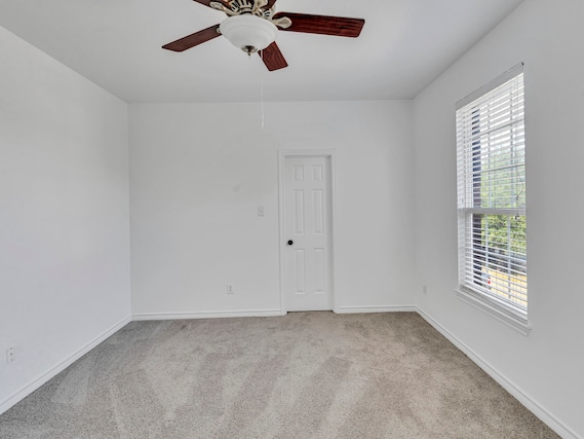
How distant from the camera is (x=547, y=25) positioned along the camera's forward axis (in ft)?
5.33

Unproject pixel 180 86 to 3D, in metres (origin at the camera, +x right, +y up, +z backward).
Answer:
(-1.14, 1.36, -3.08)

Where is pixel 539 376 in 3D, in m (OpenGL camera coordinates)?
(1.51, -0.96, -1.73)

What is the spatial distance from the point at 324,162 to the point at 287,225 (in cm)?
91

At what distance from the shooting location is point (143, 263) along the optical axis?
3578mm

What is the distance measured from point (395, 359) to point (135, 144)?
3606 mm

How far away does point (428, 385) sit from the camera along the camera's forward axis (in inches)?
82.5

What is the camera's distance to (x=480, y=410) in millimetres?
1809

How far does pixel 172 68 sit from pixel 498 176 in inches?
112

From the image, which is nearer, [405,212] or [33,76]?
[33,76]

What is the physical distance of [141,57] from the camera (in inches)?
97.6

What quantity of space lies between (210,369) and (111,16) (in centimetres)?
263

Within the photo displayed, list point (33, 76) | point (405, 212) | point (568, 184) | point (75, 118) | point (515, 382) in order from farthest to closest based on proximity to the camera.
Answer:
point (405, 212) → point (75, 118) → point (33, 76) → point (515, 382) → point (568, 184)

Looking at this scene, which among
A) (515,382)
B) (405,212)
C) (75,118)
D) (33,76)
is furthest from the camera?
(405,212)

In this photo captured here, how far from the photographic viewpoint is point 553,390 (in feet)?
5.36

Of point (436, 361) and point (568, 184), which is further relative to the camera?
point (436, 361)

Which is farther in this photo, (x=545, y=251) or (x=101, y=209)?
(x=101, y=209)

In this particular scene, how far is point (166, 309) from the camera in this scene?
358 cm

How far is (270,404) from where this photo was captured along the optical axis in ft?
6.45

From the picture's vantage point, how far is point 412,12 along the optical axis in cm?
188

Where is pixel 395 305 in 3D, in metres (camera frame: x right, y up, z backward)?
(1.29, -1.07, -3.59)

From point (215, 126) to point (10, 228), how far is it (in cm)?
212

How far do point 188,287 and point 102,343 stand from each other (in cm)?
96
